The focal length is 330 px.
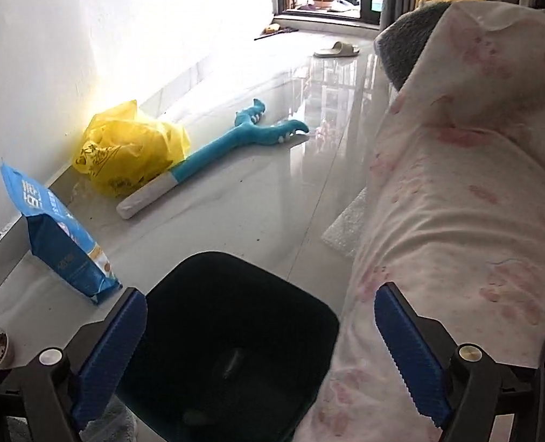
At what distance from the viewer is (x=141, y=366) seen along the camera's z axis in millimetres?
392

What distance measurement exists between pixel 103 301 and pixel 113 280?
0.181ft

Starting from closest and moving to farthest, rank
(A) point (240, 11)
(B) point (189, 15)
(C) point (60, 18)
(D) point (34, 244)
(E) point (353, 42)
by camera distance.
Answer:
1. (D) point (34, 244)
2. (C) point (60, 18)
3. (B) point (189, 15)
4. (A) point (240, 11)
5. (E) point (353, 42)

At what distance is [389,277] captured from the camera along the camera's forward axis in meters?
0.246

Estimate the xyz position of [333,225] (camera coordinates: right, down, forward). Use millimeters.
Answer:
(150, 11, 805)

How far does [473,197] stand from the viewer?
0.240 metres

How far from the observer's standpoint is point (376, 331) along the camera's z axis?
21.5 centimetres

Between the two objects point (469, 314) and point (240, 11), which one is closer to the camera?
point (469, 314)

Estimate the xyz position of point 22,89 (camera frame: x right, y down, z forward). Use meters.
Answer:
(-0.643, -0.328, 0.622)

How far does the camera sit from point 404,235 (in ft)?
0.844

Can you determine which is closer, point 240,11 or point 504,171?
point 504,171

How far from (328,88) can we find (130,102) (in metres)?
0.820

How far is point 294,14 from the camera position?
2007 mm

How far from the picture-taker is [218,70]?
148.6cm

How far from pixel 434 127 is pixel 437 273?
0.642ft

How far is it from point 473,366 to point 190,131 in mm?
1159

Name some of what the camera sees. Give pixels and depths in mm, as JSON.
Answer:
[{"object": "dark bin", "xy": [229, 351], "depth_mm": 581}]

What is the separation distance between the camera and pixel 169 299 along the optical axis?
397 mm
